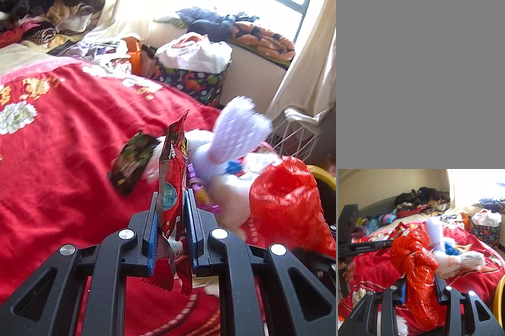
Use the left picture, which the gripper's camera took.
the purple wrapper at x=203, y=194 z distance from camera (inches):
8
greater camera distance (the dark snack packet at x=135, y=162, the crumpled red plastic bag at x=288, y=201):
dark snack packet
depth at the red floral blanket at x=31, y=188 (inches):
8
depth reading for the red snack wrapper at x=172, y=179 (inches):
4
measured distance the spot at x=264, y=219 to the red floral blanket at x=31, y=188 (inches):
10
